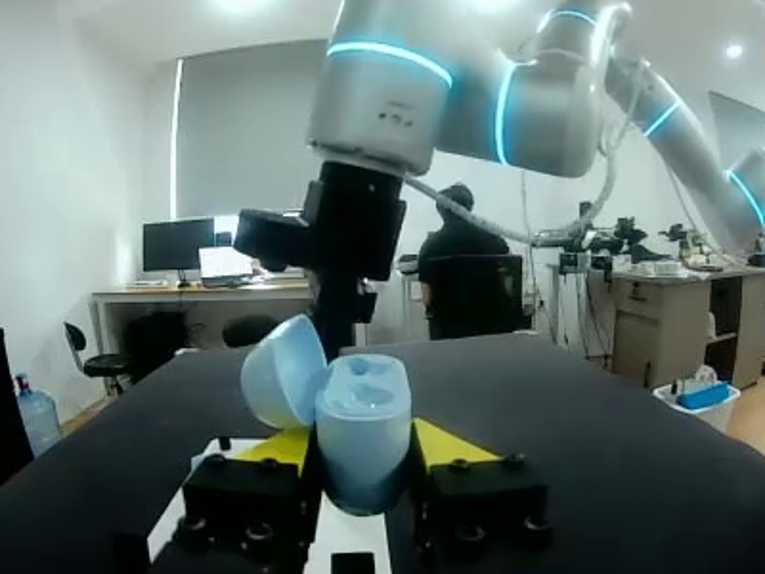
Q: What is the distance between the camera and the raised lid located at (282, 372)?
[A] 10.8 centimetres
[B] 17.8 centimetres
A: A
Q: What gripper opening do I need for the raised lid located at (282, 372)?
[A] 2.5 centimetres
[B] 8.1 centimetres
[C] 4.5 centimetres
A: A
